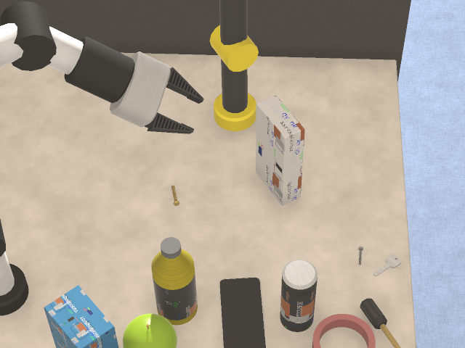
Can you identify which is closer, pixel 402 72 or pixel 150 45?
pixel 150 45

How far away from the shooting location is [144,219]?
1728 mm

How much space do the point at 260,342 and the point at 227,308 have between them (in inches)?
3.19

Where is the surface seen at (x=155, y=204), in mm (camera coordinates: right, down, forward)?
(-134, 54, 1747)

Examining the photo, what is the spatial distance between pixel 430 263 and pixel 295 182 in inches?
38.23

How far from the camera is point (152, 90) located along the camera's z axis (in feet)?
4.569

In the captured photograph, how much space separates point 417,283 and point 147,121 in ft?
4.338

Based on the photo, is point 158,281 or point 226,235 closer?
point 158,281

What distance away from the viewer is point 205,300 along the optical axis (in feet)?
5.328

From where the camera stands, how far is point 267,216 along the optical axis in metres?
1.728

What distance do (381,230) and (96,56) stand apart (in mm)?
614

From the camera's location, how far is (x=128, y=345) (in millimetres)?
1507

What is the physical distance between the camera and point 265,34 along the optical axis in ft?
6.319

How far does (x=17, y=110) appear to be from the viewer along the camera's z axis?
1.891 meters

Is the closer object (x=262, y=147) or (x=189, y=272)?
(x=189, y=272)

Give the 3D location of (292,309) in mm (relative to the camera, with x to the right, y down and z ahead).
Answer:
(91, 206, 1530)

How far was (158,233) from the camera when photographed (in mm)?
1709
